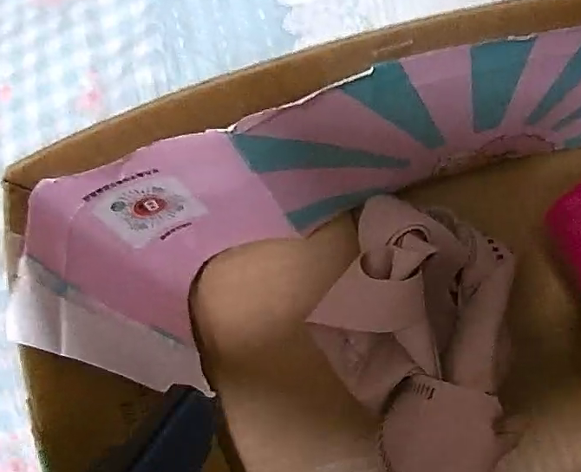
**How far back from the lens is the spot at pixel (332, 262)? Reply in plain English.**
I'd say 19.0cm.

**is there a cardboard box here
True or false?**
True.

